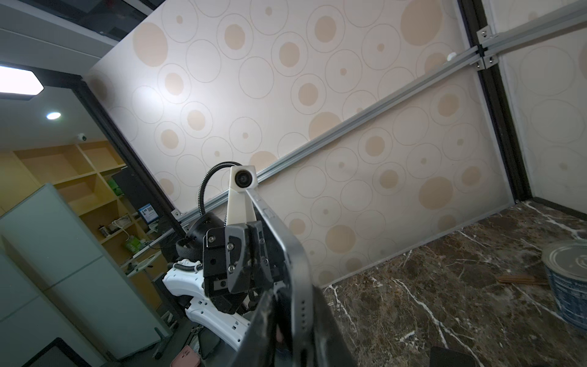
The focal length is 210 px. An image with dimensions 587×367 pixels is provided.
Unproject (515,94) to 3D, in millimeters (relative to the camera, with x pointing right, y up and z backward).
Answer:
(565, 209, -522)

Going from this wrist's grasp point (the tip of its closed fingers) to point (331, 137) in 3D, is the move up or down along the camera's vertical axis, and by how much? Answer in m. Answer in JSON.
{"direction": "up", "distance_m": 0.176}

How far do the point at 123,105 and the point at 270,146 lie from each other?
1.550 ft

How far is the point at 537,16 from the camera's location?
416 millimetres

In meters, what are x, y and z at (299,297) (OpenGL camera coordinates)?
(0.002, -0.037, -0.071)

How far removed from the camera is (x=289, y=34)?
22.19 inches

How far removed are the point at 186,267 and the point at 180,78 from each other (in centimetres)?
50.0

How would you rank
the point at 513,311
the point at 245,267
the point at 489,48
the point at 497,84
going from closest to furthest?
1. the point at 245,267
2. the point at 513,311
3. the point at 489,48
4. the point at 497,84

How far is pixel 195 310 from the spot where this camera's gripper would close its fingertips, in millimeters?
462

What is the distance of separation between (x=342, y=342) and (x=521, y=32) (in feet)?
2.251

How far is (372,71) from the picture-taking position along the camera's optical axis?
1.891ft

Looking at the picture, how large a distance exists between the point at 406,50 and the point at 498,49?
0.199m

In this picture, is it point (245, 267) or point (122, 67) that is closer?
point (245, 267)

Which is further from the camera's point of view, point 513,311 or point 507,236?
point 507,236

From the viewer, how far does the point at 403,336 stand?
0.458 m

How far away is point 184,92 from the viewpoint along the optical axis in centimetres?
61.8

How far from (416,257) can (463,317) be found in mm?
193

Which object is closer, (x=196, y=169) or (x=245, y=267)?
(x=245, y=267)

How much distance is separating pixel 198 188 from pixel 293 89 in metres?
0.438

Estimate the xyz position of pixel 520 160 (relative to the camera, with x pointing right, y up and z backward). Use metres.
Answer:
(0.648, 0.057, -0.584)

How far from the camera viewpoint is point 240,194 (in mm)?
263

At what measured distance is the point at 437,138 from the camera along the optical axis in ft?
2.015

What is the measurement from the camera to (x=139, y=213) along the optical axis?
872mm

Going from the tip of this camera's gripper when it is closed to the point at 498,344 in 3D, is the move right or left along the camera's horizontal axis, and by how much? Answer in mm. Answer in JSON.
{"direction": "right", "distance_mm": 371}

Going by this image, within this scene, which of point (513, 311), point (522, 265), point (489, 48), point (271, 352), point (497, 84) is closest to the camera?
point (271, 352)

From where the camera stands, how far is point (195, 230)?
1.015 feet

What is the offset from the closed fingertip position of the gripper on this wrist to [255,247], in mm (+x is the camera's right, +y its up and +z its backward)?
(-40, -14, -124)
